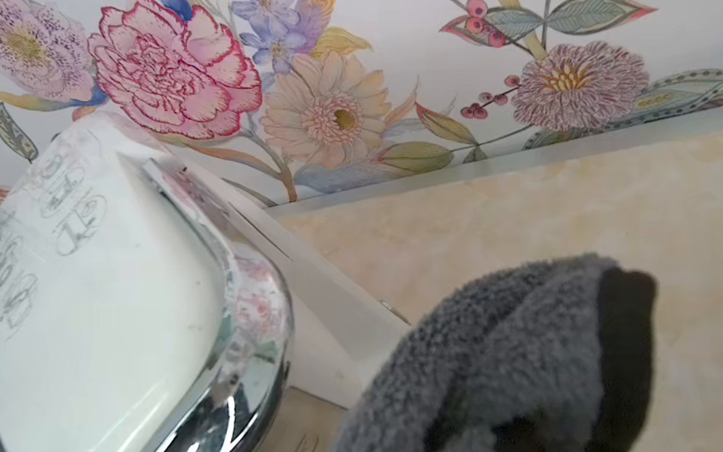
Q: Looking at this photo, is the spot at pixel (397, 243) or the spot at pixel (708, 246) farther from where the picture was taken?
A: The spot at pixel (397, 243)
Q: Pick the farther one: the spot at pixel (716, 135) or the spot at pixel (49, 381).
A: The spot at pixel (716, 135)
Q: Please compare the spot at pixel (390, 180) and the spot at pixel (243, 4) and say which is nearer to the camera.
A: The spot at pixel (243, 4)
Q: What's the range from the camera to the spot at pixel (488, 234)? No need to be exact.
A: 37 cm
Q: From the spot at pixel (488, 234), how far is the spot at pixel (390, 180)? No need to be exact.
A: 14 cm
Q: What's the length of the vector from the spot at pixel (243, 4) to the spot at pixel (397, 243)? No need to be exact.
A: 20 cm
